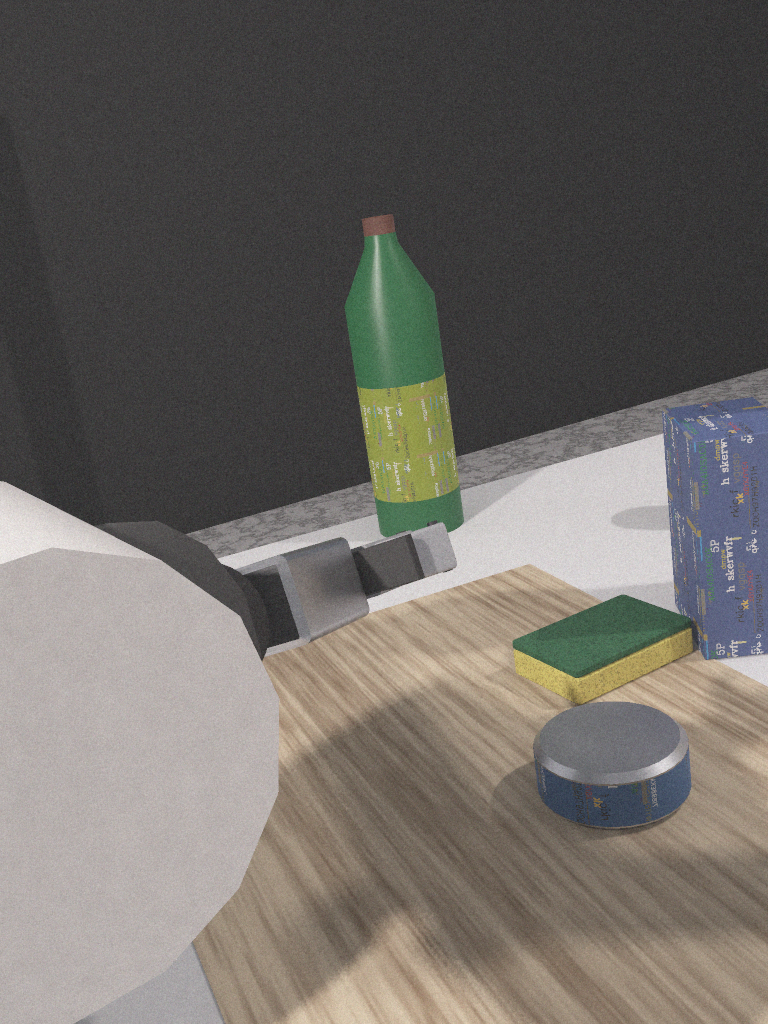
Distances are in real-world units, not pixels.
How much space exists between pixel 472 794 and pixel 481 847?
51 millimetres

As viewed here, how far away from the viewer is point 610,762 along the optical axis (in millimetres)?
566

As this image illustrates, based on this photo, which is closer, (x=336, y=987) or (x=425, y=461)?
(x=336, y=987)

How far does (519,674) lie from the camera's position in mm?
747

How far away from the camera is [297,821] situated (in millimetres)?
619

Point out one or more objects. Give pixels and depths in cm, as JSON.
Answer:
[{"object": "box", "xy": [720, 522], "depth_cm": 69.9}, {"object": "can", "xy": [612, 765], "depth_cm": 56.3}]

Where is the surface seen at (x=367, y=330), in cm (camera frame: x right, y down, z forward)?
(-1.6, -17.1, 100.2)

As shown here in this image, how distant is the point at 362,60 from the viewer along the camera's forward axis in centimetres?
338.1

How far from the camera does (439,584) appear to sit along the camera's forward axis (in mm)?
938

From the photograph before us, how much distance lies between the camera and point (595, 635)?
28.85 inches

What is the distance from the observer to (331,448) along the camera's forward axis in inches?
142.29

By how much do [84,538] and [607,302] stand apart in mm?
3962

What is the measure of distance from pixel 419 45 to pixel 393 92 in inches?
6.98

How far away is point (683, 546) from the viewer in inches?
29.82

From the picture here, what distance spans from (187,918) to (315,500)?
10.973 feet

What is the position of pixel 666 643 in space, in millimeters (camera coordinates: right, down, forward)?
(193, 90, 727)

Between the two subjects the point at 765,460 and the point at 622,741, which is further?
the point at 765,460

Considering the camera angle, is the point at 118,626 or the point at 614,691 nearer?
the point at 118,626
